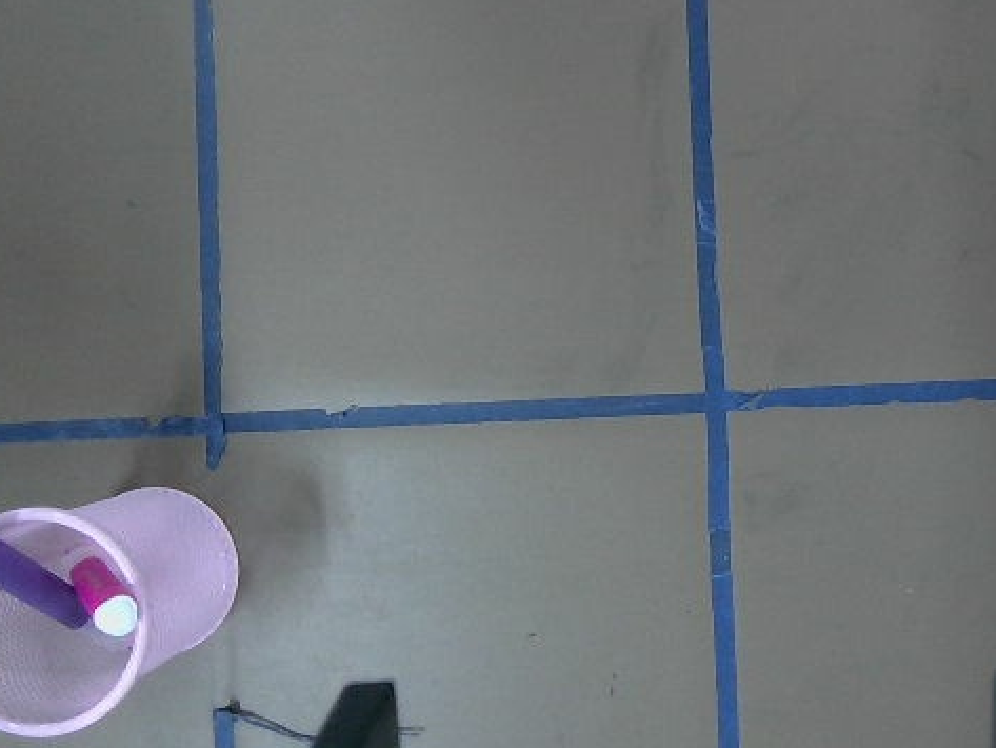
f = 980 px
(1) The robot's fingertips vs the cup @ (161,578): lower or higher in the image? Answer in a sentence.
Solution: In the image, the robot's fingertips appear lower than the cup @ (161,578).
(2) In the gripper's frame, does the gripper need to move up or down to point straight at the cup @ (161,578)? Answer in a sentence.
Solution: Move down.
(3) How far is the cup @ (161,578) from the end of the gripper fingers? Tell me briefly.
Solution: Approximately 31.5 cm.
